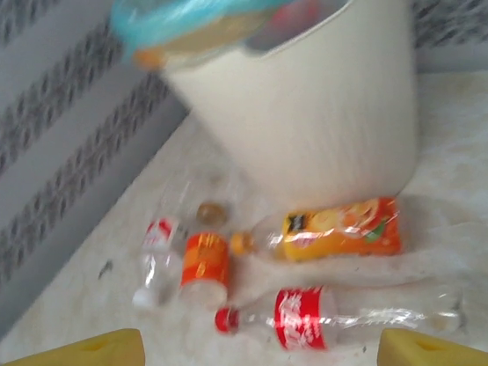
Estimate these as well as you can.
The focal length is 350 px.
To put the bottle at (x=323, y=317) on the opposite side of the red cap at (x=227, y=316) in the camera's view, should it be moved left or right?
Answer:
left
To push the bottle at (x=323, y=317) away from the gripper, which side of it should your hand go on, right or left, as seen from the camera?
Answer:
left
